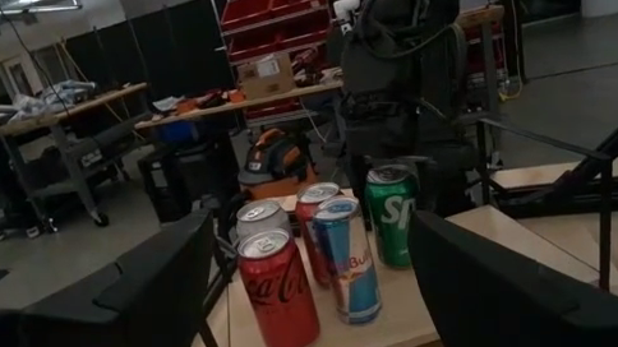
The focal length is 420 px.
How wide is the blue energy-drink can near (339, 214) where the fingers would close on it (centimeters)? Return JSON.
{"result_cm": 4.4}
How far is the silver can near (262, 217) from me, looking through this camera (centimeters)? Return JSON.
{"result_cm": 48.4}
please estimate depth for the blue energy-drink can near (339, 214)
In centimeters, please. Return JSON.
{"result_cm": 42.2}
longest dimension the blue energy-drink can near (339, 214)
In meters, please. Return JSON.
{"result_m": 0.140}
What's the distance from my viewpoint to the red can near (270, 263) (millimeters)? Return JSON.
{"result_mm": 402}
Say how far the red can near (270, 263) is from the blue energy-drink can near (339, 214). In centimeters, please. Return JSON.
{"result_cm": 8.5}
